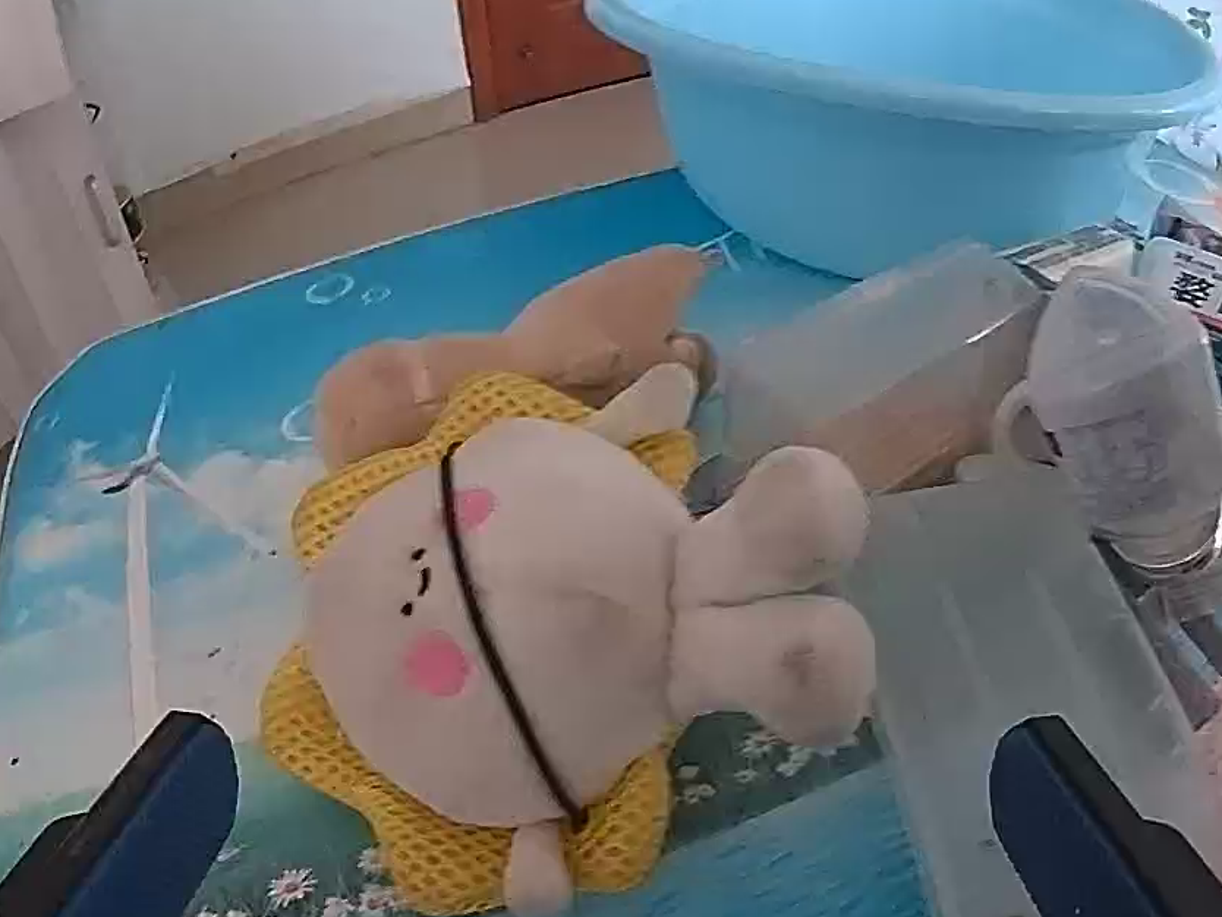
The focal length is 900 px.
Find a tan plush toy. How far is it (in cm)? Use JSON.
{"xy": [608, 323], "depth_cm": 22.9}
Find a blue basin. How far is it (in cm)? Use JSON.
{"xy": [869, 98], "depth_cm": 21.7}
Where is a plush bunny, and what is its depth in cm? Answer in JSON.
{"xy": [512, 646], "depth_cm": 14.4}
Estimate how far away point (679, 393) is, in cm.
19.0
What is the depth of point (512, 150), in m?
1.577
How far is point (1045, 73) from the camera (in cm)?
35.1
